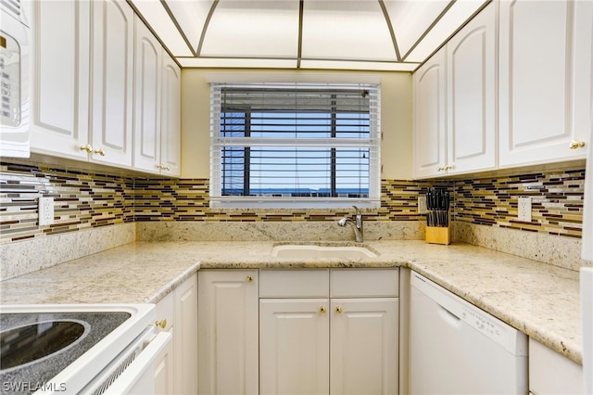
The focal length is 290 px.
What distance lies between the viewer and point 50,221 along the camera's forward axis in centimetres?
128

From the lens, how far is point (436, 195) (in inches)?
74.3

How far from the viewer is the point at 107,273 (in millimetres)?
1168

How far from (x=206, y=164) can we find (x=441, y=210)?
64.6 inches

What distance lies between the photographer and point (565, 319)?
747mm

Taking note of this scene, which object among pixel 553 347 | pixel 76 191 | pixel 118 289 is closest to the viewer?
pixel 553 347

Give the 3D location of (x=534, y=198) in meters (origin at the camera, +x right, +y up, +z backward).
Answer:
(1.19, -0.01, -1.45)

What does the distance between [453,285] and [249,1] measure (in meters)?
1.63

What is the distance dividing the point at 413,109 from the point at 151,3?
5.60 feet

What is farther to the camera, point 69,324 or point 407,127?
point 407,127

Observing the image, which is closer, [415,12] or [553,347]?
[553,347]

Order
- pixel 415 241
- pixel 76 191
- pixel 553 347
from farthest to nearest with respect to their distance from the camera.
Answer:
pixel 415 241 → pixel 76 191 → pixel 553 347

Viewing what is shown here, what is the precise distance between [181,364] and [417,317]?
1.09 meters

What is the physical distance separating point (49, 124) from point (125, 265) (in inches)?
26.3

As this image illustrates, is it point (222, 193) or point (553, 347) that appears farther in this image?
point (222, 193)

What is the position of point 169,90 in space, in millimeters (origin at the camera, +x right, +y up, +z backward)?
(-807, 678, -1837)

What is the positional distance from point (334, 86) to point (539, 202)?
4.71 feet

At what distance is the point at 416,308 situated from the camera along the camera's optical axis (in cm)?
138

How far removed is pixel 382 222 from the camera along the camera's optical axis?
2102mm

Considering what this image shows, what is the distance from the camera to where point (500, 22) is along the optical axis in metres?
1.25

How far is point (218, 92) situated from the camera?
2.11 m

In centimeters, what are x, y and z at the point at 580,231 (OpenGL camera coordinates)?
(120, -14, -123)

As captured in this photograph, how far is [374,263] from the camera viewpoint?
1.46 m
